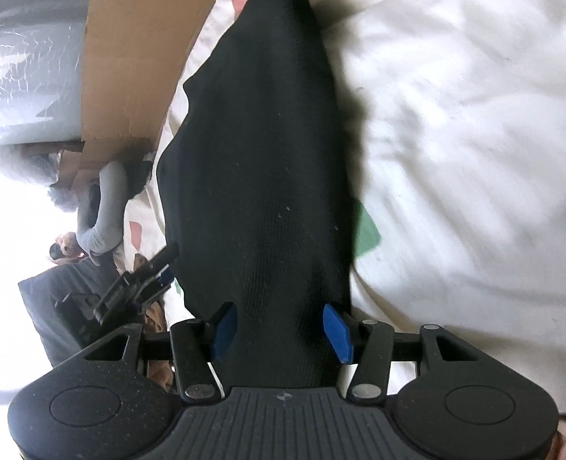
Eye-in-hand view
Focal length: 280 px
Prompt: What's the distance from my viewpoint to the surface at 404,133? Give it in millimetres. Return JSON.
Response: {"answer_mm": 116}

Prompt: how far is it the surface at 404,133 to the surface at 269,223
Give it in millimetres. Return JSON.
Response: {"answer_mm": 89}

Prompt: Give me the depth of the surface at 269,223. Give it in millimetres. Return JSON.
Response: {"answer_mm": 164}

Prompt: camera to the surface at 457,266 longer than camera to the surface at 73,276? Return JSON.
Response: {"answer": false}

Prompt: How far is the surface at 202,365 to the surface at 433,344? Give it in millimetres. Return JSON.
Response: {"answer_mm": 66}

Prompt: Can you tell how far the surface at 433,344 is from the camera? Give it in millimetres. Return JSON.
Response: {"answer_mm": 70}

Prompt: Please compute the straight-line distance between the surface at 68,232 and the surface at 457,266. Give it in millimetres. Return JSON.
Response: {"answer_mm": 1062}

